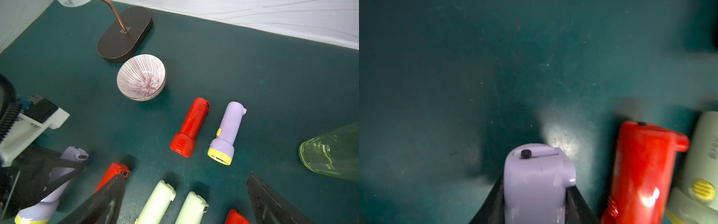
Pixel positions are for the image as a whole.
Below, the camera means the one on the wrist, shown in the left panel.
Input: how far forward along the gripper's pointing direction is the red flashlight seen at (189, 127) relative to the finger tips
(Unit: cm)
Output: ~15.5 centimetres
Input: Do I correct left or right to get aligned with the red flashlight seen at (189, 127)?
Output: Right
